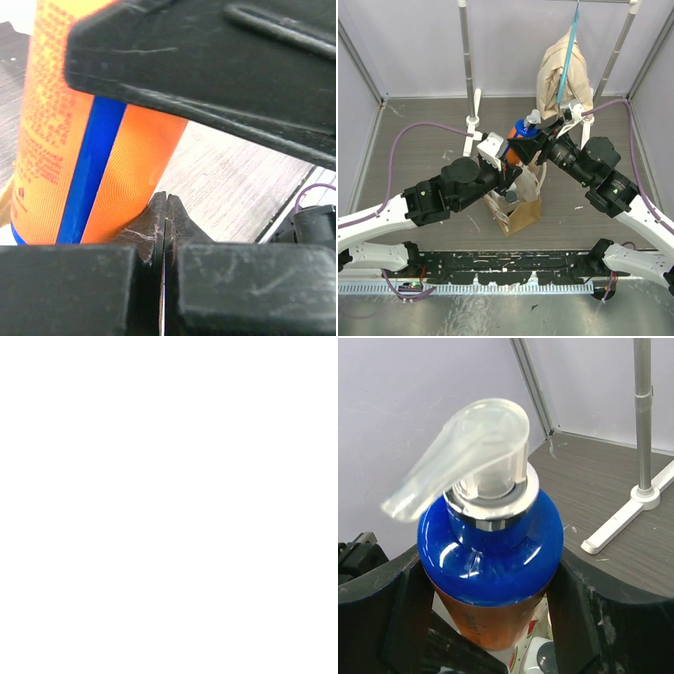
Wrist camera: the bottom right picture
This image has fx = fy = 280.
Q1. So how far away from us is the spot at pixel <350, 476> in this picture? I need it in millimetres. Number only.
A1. 662

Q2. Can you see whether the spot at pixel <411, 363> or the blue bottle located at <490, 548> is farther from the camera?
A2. spot at pixel <411, 363>

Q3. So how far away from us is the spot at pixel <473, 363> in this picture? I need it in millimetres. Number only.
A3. 754

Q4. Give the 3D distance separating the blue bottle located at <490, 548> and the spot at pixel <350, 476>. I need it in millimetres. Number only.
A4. 693

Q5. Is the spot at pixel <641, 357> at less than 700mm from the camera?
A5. yep

